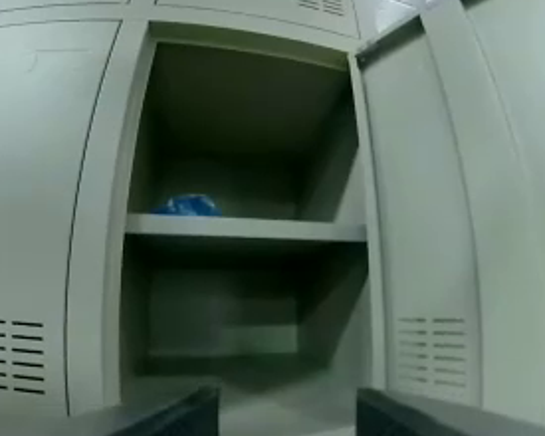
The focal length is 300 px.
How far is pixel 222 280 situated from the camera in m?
0.64

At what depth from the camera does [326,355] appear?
474mm

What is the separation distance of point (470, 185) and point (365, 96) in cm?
17.4

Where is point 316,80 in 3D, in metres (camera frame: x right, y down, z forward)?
(0.059, -0.193, 0.398)

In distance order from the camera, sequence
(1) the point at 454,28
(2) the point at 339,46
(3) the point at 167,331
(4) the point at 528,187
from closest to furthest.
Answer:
(4) the point at 528,187, (1) the point at 454,28, (2) the point at 339,46, (3) the point at 167,331

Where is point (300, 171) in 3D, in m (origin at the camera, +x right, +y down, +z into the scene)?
(0.064, -0.109, 0.689)

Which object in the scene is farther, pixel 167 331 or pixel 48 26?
pixel 167 331

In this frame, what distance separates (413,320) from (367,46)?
0.989 feet

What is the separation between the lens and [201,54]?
338 mm

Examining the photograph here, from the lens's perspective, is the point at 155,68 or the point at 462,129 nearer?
the point at 462,129

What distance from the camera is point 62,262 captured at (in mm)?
212

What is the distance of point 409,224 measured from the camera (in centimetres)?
26.5

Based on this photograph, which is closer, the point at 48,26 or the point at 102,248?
the point at 102,248

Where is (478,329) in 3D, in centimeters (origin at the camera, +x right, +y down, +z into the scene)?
(16.0, 8.5, 19.2)

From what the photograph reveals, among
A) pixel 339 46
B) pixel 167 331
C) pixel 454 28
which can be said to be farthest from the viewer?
pixel 167 331

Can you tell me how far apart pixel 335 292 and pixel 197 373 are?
0.869 feet

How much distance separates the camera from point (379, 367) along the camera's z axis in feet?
0.82

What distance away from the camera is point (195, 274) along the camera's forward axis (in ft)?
2.06

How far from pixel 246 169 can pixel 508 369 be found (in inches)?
25.07

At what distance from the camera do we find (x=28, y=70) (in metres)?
0.24

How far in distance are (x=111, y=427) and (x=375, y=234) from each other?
10.66 inches

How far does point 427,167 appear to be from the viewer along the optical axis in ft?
0.84

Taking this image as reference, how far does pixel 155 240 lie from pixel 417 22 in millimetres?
376
